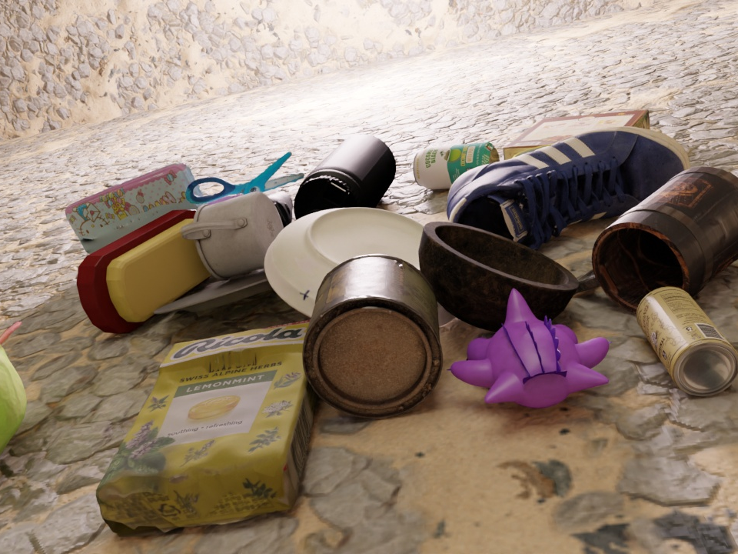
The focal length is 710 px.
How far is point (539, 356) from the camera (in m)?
0.416
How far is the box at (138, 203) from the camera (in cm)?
87.8
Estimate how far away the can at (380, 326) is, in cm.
48.0
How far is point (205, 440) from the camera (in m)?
0.449
